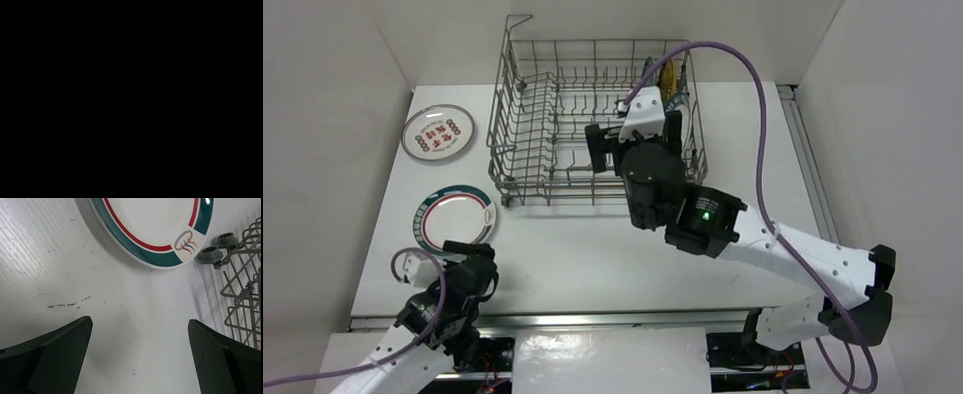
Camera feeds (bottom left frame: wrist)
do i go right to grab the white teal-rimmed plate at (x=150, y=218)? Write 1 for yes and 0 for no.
1
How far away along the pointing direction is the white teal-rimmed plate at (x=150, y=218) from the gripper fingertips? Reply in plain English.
13.2 cm along the approach axis.
